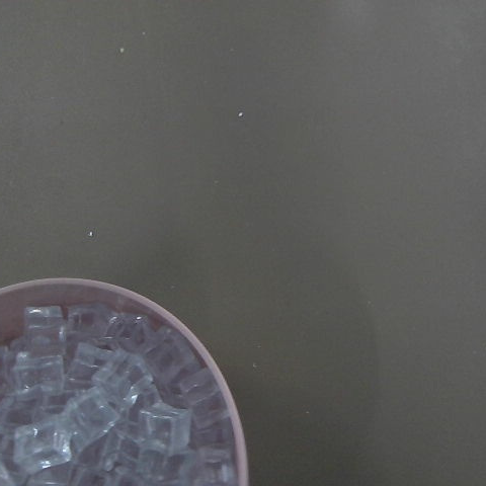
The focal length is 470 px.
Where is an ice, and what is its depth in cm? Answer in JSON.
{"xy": [43, 442], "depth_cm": 26.5}
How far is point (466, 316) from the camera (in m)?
0.339
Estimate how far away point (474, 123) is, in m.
0.374
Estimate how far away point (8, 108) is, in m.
0.384
